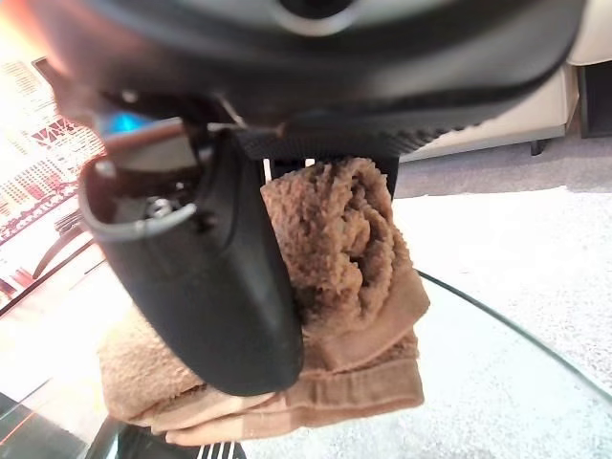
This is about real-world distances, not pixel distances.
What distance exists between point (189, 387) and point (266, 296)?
0.07 m

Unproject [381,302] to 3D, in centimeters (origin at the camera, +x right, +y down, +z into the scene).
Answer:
(2.4, 2.0, 9.2)

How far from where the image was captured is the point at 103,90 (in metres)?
0.05

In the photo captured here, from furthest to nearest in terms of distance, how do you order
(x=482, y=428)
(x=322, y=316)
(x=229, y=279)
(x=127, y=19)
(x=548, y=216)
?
(x=548, y=216)
(x=482, y=428)
(x=322, y=316)
(x=229, y=279)
(x=127, y=19)

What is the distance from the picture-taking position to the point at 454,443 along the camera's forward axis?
391 mm

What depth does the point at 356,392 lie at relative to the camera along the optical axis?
0.10 meters

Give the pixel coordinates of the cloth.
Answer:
[345, 258]

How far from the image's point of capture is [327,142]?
7.1cm

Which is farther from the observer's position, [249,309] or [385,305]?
[385,305]

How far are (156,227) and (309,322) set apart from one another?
5.4 cm

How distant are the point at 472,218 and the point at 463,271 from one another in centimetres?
16.9

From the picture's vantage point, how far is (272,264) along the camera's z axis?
7.1cm

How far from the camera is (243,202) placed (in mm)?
59

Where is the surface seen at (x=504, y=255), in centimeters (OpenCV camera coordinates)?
(39.7, 3.4, 57.2)

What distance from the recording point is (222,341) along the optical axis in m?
0.07

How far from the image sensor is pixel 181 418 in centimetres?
11.2

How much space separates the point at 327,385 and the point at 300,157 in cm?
7.6

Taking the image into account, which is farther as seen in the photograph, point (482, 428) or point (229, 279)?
point (482, 428)
